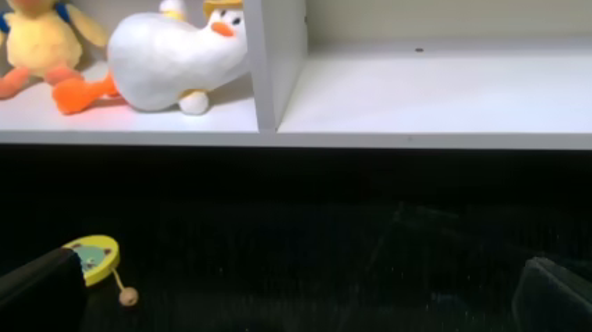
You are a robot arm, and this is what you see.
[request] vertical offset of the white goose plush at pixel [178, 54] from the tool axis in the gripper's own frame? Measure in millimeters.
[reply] 41 mm down.
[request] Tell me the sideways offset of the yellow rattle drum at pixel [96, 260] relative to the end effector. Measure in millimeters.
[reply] 151 mm left.
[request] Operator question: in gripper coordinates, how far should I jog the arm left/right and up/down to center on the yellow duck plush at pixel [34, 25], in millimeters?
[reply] 252 mm left and 46 mm down.
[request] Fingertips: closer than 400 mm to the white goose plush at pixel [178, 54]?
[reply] Yes.
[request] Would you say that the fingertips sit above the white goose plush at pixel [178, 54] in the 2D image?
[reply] No.
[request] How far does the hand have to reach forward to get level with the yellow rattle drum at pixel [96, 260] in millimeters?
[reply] 165 mm.
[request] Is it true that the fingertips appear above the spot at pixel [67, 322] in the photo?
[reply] Yes.
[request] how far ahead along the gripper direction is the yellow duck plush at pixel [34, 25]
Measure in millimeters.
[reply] 330 mm.
